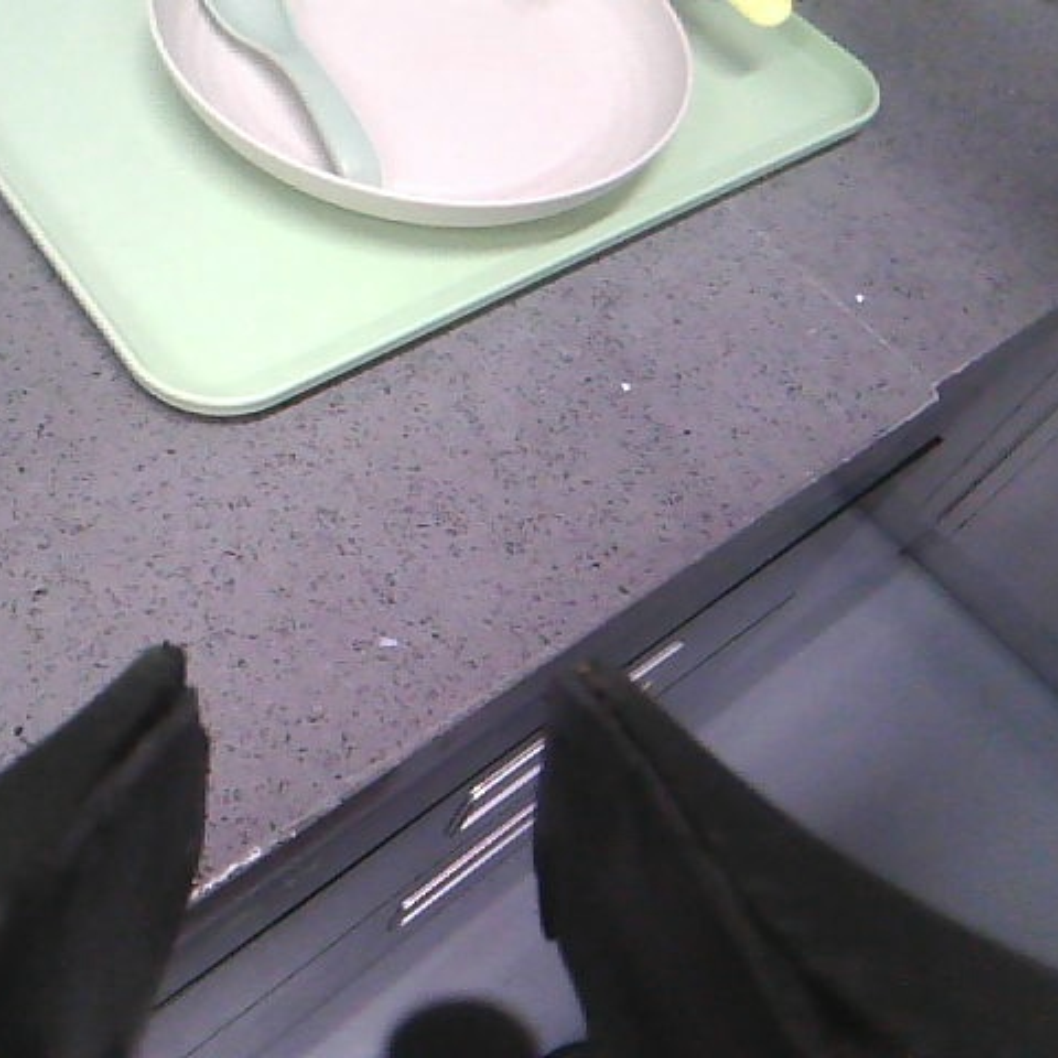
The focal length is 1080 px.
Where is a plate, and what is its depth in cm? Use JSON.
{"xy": [508, 111], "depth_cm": 45.6}
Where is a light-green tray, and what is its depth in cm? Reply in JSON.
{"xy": [236, 292], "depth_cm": 38.2}
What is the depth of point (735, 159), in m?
0.47
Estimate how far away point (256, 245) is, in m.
0.40
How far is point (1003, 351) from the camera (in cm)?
44.3
